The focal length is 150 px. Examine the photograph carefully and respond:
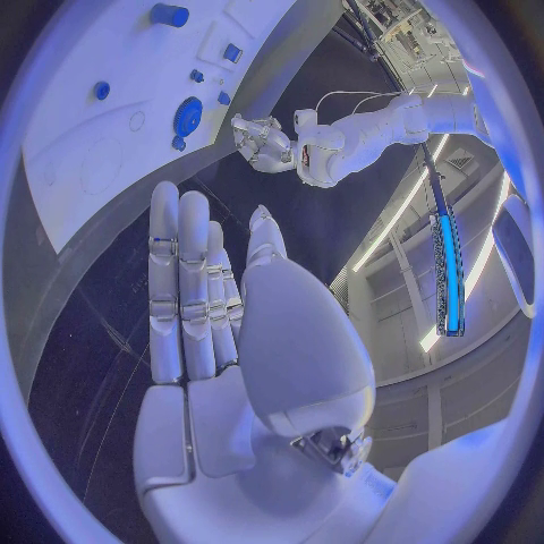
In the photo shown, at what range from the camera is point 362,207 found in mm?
1063

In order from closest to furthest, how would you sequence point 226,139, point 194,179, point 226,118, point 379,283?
1. point 226,118
2. point 226,139
3. point 194,179
4. point 379,283

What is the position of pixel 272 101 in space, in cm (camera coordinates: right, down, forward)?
(2.3, -54.9, 47.4)

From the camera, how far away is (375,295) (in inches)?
95.39

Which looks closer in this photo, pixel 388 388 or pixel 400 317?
pixel 388 388

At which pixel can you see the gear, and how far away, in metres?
(187,117), 0.177 metres

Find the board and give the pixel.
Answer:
(81, 159)

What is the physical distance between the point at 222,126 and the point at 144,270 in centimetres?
62.0

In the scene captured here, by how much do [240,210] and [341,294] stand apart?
4.546 ft

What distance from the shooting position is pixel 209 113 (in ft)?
0.782

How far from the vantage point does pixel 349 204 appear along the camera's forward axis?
3.455 ft

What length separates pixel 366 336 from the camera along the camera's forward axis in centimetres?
182.9

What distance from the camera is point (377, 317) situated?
2.264 metres

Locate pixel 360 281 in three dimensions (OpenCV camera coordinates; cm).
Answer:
(157.7, 14.0, 228.9)

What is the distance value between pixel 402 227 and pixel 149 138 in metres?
3.558

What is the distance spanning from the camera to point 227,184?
0.941m

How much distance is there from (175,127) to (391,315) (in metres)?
3.091

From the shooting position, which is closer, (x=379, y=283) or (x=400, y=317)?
(x=400, y=317)

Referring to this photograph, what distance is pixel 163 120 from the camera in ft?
0.500
